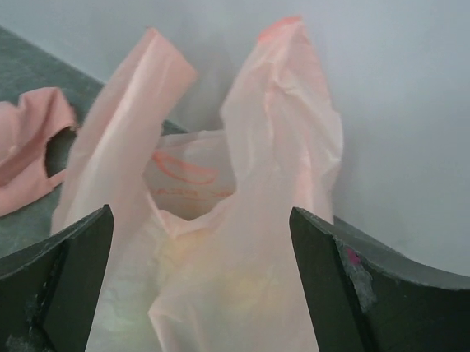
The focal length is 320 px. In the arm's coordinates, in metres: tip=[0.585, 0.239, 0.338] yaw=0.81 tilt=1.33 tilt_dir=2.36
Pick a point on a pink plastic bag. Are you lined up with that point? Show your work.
Pink plastic bag: pixel (202, 291)
Where the gripper would land if it went straight down: (184, 271)
Gap right in the picture ≈ 0.017 m
Gap up in the picture ≈ -0.017 m
Picture right, in the arm's axes = (cos(yaw), sin(yaw)) = (cos(0.81), sin(0.81)) = (0.689, 0.724)
Picture up, in the arm's axes = (-sin(yaw), cos(yaw)) = (-0.724, 0.689)
Move = gap right × picture right + gap up × picture up = 0.017 × (0.689, 0.724) + (-0.017) × (-0.724, 0.689) = (0.024, 0.001) m
Goal = tip + move = (0.585, 0.239) + (0.024, 0.001) = (0.609, 0.240) m
Distance to move = √(0.024² + 0.001²) = 0.024 m
Lined up (within 0.02 m)? 0.024 ≥ 0.02, so no
